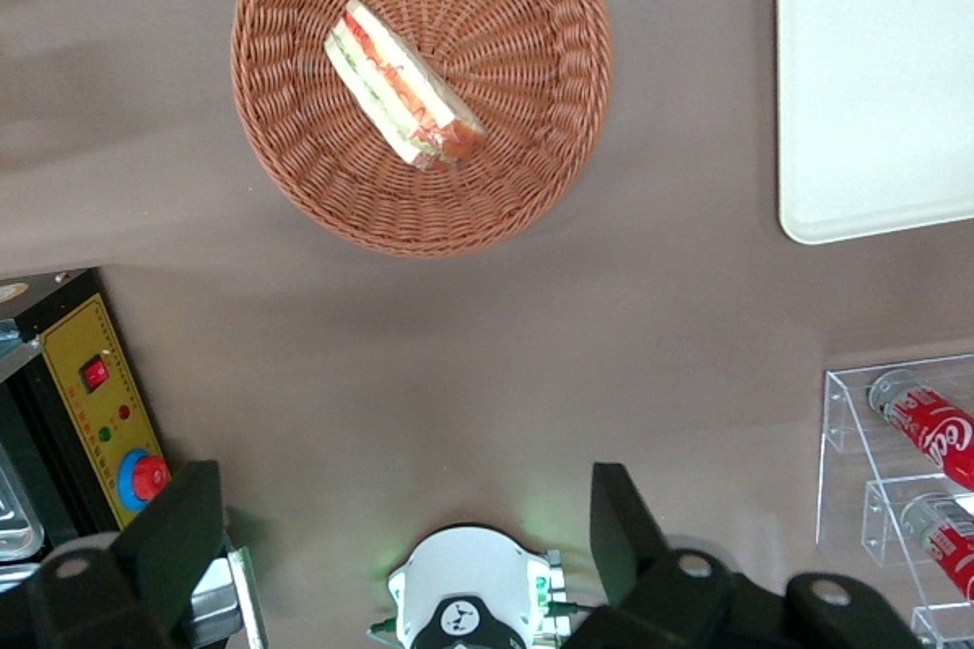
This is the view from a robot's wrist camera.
> If the goal is to widen the gap to the sandwich, should the gripper travel up or down in the image?
down
> If the gripper were moved 10 centimeters forward, would its fingertips pass beyond the sandwich?
No.
